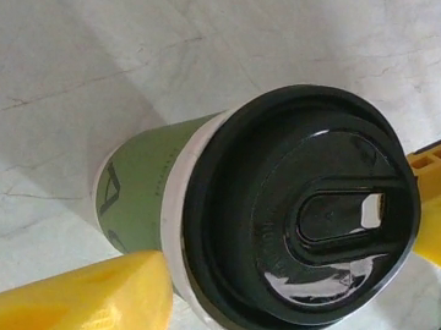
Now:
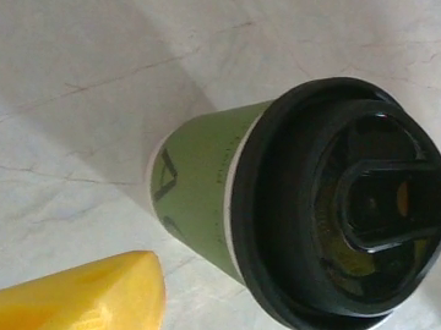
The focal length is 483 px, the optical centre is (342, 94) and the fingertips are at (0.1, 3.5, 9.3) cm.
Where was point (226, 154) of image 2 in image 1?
[165, 166]
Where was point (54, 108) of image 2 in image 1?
out of view
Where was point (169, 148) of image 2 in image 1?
[115, 162]
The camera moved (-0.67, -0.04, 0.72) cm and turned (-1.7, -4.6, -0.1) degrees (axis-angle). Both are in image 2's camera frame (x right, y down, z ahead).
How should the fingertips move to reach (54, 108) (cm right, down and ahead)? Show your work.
Same point in image 1: out of view, so can't triangulate
Depth ≈ 20.7 cm
Right of the camera ≈ -12.5 cm
Down from the camera ≈ 0.6 cm
From the fingertips = (right, down, depth) − fingertips = (-12.5, 0.6, 20.7) − (0.1, 3.5, 9.3) = (-12.6, -2.9, 11.4) cm
Between the fingers? no
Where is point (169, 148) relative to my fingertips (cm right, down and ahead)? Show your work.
Same point in image 1: (115, 162)
Lens distortion: small
With the camera's turn undone = (115, 162) rotated by (1.7, 4.6, 0.1) degrees = (161, 145)
Parallax in x = 161 − 169 = -8 px, too small to triangulate
Depth ≈ 22.2 cm
Right of the camera = (x − centre x) × depth ÷ focal length = (169 − 342) × 22.2 ÷ 483 = -8.0 cm
Down from the camera = (y − centre y) × depth ÷ focal length = (148 − 94) × 22.2 ÷ 483 = 2.5 cm
From the fingertips = (right, down, depth) − fingertips = (-8.0, 2.5, 22.2) − (0.1, 3.5, 9.3) = (-8.1, -1.0, 12.9) cm
Between the fingers? no
